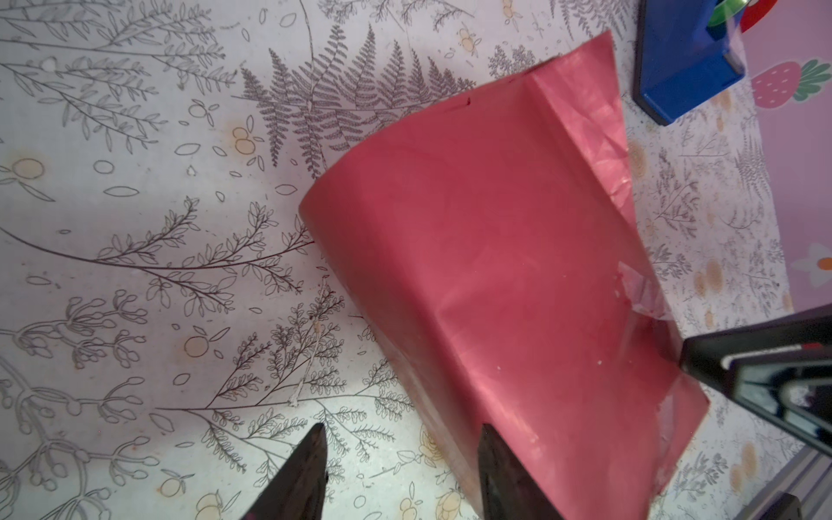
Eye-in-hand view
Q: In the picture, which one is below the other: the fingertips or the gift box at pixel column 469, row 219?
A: the fingertips
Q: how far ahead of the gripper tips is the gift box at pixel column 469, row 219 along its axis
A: 4.0 centimeters
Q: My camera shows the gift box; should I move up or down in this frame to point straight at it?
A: up
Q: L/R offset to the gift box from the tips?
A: 2.5 centimeters to the right
